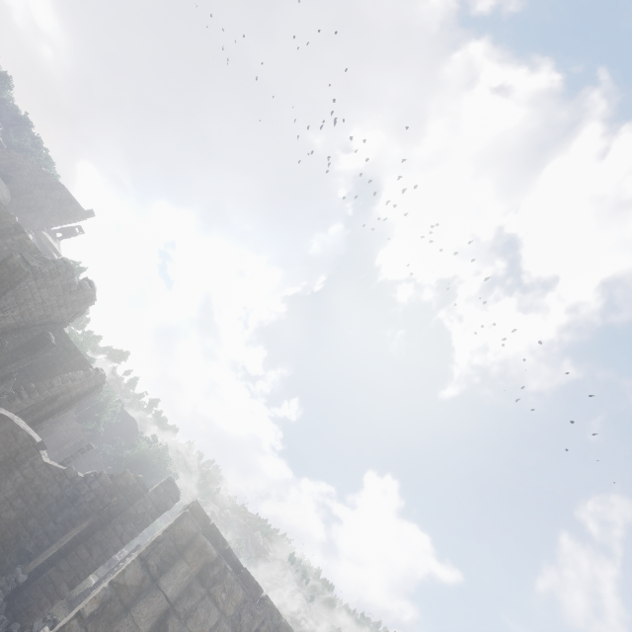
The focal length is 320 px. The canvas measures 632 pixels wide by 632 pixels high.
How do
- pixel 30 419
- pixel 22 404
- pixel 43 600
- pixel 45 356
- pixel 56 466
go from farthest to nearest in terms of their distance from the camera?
pixel 45 356 > pixel 30 419 > pixel 22 404 > pixel 56 466 > pixel 43 600

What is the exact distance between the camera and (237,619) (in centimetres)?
729

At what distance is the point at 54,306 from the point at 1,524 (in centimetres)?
956

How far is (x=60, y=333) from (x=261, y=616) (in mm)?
27593

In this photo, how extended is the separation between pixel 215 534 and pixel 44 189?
207 feet

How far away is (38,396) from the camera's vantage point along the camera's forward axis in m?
19.7

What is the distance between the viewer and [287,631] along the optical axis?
7570 millimetres

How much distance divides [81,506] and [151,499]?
298 cm

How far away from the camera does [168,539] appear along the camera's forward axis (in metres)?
7.51

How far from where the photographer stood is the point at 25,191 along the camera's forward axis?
4788 centimetres

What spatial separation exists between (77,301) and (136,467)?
35.6m

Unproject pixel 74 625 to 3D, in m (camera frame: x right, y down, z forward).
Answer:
(-4.77, 6.12, 6.24)

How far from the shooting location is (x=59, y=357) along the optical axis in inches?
992

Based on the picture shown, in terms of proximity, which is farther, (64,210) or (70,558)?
(64,210)

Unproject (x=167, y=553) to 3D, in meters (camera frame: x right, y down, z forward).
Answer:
(-3.47, 5.54, 7.37)

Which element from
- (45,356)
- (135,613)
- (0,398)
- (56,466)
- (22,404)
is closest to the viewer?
(135,613)

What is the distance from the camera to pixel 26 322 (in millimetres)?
13602

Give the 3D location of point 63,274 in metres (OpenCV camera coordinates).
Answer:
(-10.15, -1.69, 12.71)

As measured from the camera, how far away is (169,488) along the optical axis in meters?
16.6

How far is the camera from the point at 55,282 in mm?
12828

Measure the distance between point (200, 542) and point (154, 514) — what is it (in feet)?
35.8

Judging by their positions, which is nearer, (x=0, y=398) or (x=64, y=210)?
(x=0, y=398)

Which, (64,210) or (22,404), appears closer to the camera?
(22,404)
